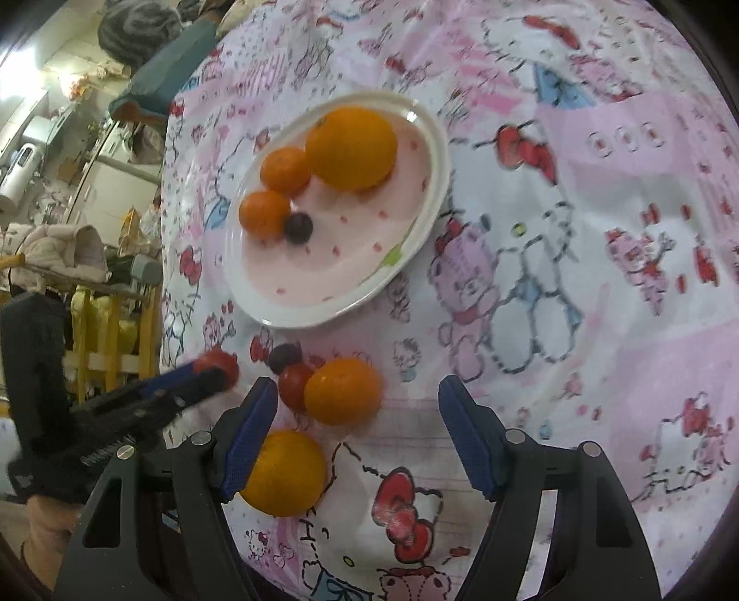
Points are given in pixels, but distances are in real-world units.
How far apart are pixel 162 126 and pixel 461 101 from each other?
1.731 feet

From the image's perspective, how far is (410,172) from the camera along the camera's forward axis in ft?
0.56

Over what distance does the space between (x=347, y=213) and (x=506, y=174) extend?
0.11 m

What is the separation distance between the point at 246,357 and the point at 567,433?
0.735ft

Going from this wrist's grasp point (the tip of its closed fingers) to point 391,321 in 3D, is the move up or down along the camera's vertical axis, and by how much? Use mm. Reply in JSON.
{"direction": "up", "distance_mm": 29}

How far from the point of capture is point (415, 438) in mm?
140

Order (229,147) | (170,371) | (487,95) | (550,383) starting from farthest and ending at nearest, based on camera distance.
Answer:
(229,147), (170,371), (487,95), (550,383)

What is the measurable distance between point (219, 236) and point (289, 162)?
0.346 ft

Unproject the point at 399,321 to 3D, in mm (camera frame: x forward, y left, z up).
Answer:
(157, -23, -7)

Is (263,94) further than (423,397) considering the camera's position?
Yes

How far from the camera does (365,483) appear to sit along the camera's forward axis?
148mm

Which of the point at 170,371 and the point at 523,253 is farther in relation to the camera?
the point at 170,371

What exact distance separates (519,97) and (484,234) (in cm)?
9.6

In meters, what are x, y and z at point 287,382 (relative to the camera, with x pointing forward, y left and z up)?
(0.170, 0.044, -0.046)

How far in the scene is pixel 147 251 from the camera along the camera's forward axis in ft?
5.24

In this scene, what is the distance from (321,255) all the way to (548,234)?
148 mm

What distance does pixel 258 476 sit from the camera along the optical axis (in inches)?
5.34

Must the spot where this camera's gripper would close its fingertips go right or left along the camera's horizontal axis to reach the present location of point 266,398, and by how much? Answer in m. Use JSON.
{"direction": "left", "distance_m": 0.036}

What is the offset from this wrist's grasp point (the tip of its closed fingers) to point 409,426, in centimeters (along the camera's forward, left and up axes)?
(1.4, -2.7, -2.8)

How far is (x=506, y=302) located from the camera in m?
0.12

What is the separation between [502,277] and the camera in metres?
0.13

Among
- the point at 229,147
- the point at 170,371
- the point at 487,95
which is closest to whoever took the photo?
the point at 487,95

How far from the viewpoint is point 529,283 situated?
116 millimetres

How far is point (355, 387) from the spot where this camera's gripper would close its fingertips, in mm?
11

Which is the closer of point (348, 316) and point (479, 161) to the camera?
point (479, 161)

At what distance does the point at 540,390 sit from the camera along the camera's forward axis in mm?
112

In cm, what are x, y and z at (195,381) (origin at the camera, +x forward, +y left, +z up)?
(15.3, 10.1, -4.5)
